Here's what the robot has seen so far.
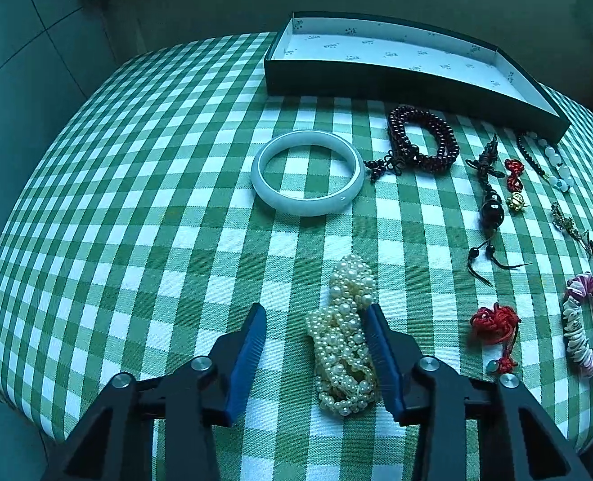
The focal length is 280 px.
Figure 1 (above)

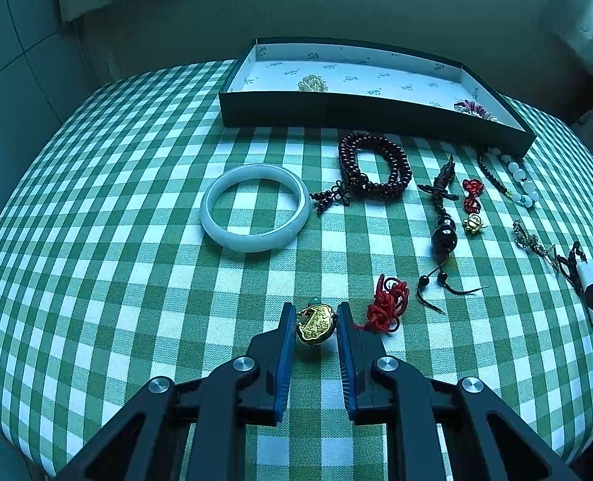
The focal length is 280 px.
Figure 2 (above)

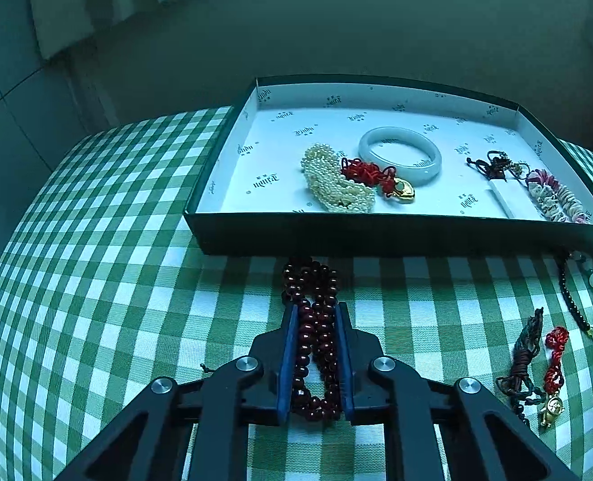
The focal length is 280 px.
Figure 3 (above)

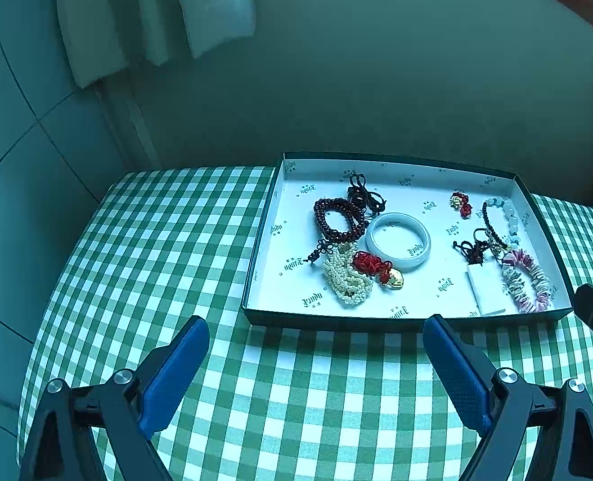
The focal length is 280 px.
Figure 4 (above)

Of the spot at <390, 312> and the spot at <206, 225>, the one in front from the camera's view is the spot at <390, 312>.
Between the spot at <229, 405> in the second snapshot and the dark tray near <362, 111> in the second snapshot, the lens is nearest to the spot at <229, 405> in the second snapshot.
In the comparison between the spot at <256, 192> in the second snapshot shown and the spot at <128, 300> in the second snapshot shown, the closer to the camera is the spot at <128, 300> in the second snapshot shown.
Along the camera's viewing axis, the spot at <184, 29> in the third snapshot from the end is 47.2 cm out.
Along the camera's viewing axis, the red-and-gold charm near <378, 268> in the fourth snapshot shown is 26.9 cm out.
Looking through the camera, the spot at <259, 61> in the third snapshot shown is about 45.0 cm away.
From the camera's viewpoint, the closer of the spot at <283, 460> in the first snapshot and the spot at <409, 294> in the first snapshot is the spot at <283, 460> in the first snapshot.
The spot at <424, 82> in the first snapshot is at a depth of 18.6 cm.
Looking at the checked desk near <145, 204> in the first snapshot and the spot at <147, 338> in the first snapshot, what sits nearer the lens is the spot at <147, 338> in the first snapshot.
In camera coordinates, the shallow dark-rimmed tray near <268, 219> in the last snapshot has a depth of 29.6 cm.
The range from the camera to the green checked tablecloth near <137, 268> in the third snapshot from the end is 14.9 cm.
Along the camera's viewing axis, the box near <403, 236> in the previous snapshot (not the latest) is 13.4 cm out.
